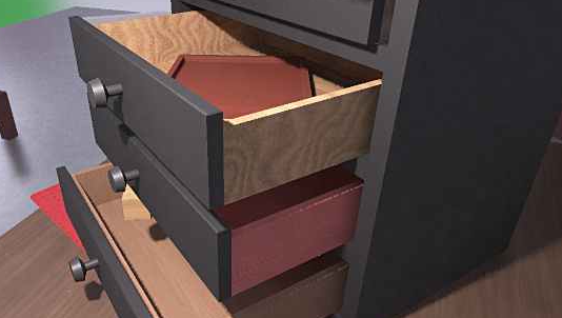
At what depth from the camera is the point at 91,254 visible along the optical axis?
0.491m

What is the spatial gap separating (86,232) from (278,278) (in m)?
0.222

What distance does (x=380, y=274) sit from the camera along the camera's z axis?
0.441 meters

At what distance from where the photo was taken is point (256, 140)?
30.8cm

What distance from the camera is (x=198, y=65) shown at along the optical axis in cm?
56.1

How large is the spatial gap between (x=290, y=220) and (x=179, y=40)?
0.328 m

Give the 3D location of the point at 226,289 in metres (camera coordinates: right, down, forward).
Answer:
(-0.044, 0.104, 0.354)

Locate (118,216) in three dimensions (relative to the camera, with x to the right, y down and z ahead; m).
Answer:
(-0.223, 0.079, 0.589)

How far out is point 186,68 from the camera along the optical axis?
54.9 centimetres

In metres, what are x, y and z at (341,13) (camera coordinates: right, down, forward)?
(0.043, -0.108, 0.342)

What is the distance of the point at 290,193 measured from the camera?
19.55 inches

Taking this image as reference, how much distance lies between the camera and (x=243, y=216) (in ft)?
1.492

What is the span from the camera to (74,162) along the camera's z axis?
7.887ft

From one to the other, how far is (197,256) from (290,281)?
0.568 ft

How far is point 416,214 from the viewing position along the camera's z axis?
0.431 meters

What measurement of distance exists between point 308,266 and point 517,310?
0.227 m
